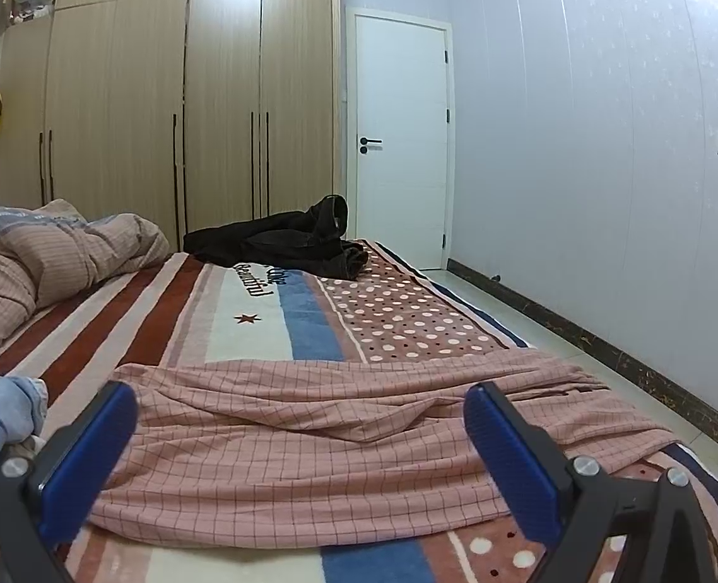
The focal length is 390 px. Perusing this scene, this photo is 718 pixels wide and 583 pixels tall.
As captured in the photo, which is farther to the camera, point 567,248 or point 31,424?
point 567,248

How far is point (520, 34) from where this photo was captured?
5.990 ft

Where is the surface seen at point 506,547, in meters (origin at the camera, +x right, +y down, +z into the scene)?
(0.132, 0.214, 0.257)

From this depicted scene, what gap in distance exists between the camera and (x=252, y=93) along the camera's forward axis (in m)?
1.81

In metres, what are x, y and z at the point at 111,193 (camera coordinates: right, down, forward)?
(-1.325, -0.524, 1.727)

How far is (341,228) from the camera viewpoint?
41.82 inches

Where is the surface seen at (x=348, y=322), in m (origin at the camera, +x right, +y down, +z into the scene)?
(-0.019, 0.059, 0.738)

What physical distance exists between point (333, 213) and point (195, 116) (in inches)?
50.76

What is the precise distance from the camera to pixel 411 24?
244.1 centimetres

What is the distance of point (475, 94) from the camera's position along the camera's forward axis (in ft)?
7.96

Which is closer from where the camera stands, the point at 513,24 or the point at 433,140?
the point at 513,24

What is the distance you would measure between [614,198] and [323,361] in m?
1.65

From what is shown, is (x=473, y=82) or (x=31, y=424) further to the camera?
(x=473, y=82)

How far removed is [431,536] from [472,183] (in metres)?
2.69

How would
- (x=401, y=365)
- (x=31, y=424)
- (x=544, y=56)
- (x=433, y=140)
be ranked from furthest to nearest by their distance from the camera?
(x=433, y=140), (x=544, y=56), (x=401, y=365), (x=31, y=424)

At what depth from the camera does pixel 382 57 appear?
2473 millimetres

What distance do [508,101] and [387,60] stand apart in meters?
0.97

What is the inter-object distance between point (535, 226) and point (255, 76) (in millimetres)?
1779

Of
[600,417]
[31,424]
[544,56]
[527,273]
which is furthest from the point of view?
[527,273]

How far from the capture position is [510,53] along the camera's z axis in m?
1.97

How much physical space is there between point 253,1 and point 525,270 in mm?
2218

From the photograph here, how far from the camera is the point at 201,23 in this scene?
1.59 m

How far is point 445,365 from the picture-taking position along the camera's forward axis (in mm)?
559
